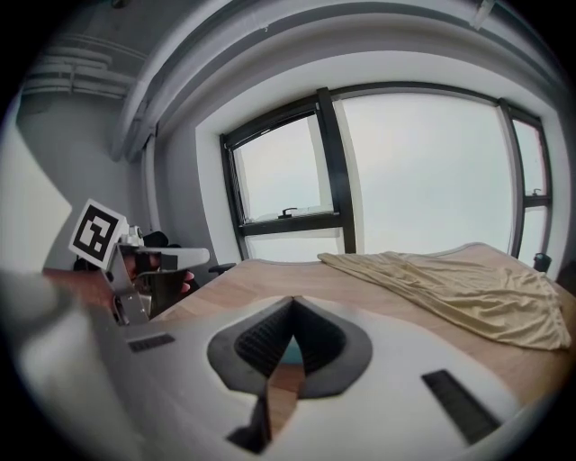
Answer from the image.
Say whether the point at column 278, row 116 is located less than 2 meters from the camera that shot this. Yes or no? Yes
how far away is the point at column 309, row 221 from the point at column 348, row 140 61.8 centimeters
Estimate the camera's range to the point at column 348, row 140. 77.9 centimeters
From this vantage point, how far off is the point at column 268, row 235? 114.3 centimeters
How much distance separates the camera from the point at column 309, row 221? 95.8 centimeters
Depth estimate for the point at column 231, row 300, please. 43.8 centimeters
